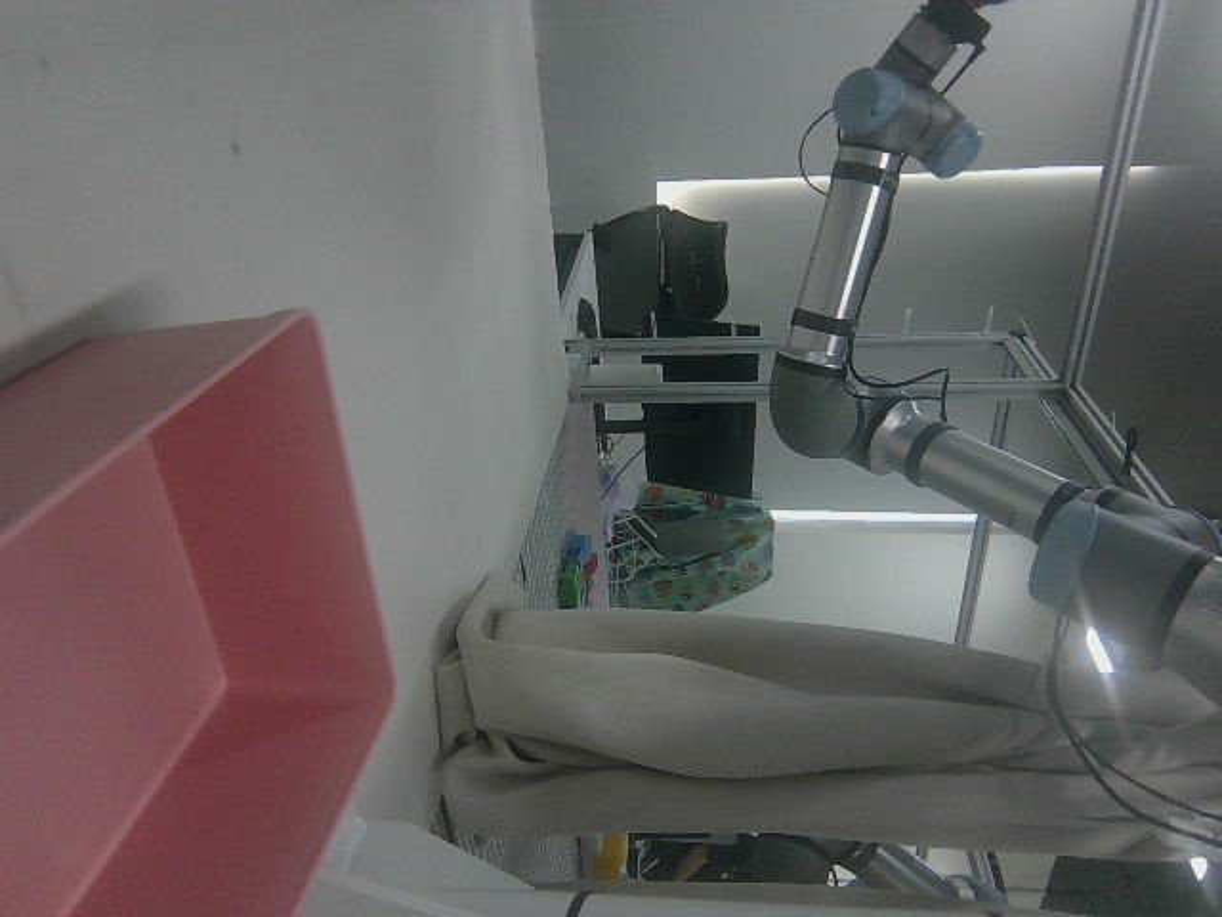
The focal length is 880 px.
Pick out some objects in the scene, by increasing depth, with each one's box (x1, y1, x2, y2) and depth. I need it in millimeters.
- pink plastic box: [0, 311, 393, 917], 496 mm
- beige cloth: [435, 575, 1222, 860], 870 mm

